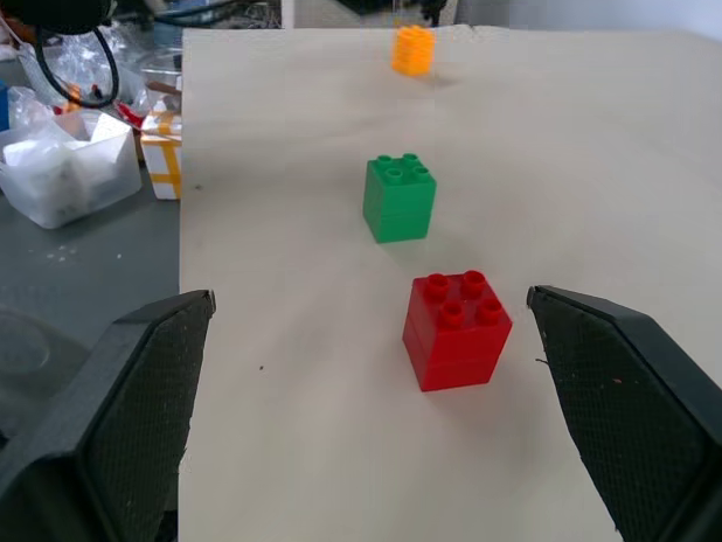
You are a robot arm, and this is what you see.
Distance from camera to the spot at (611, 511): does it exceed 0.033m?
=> Yes
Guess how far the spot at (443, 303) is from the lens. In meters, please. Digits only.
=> 0.180
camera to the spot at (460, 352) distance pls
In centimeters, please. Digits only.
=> 18.2
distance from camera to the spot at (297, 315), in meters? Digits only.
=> 0.224
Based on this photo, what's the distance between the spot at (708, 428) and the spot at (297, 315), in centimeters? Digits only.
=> 18.1
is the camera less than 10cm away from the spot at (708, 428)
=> Yes
